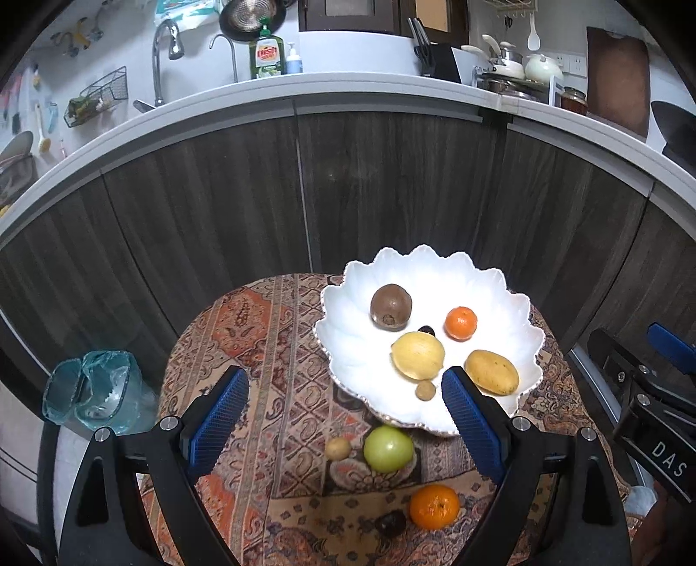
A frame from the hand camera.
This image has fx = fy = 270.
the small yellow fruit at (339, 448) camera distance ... 9.1 inches.
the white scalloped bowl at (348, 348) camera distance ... 12.7 inches.
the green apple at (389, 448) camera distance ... 8.4 inches.
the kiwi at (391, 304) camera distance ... 13.2 inches.
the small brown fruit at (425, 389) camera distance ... 10.8 inches.
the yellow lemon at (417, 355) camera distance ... 10.8 inches.
